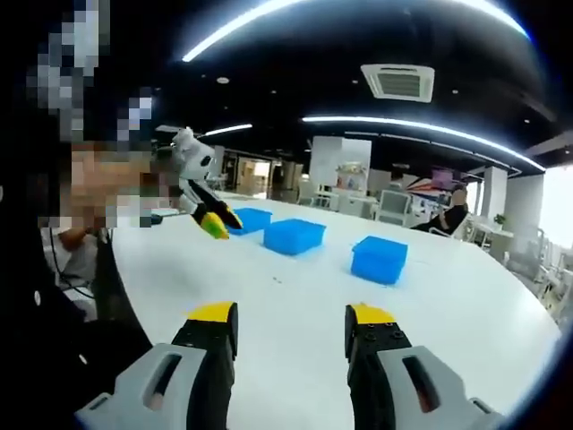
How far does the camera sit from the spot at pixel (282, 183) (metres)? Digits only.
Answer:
4.65
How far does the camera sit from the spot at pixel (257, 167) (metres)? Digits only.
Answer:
4.60
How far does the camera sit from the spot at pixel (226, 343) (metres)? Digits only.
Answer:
0.06
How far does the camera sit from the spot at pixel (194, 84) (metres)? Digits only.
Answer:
2.57
